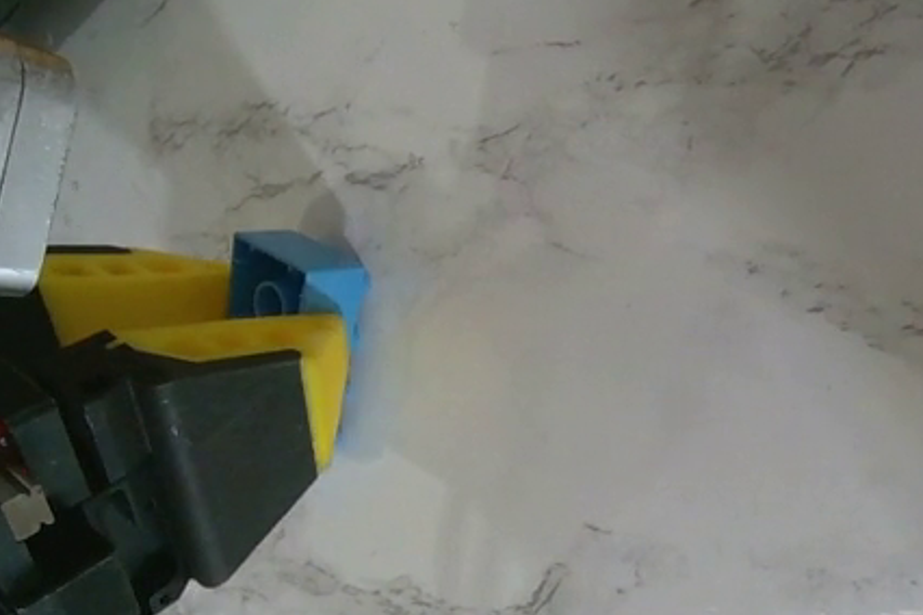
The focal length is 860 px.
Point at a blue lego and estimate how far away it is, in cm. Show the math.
Location: (284, 271)
Endpoints: (233, 268), (363, 302)
Span in pixels = sqrt((363 - 233)^2 + (302 - 268)^2) = 134 px
Physical span ≈ 3.6 cm
Distance from the camera = focal length * physical span / span in pixels = 860 * 3.6 / 134 = 23.1 cm
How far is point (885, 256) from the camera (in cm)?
16.0
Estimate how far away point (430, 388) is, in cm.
23.2
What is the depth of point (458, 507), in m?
0.23
